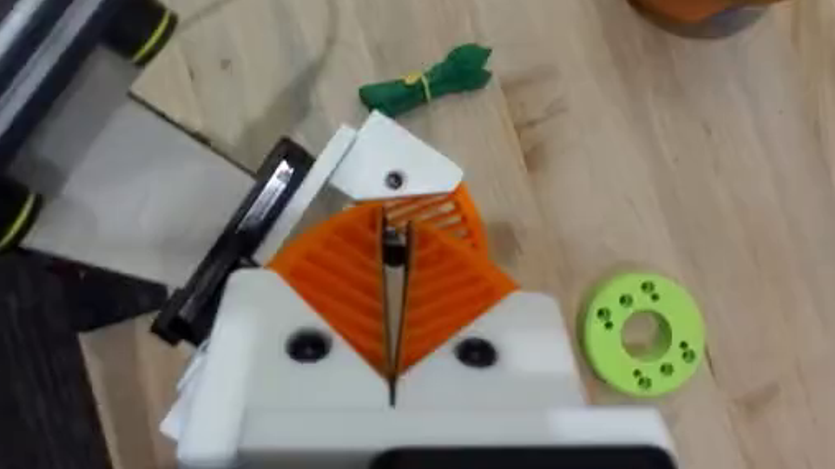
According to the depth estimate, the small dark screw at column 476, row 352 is 5.3 in from the camera.
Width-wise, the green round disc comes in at 3.5 in.
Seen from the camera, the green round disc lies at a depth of 17.3 in.
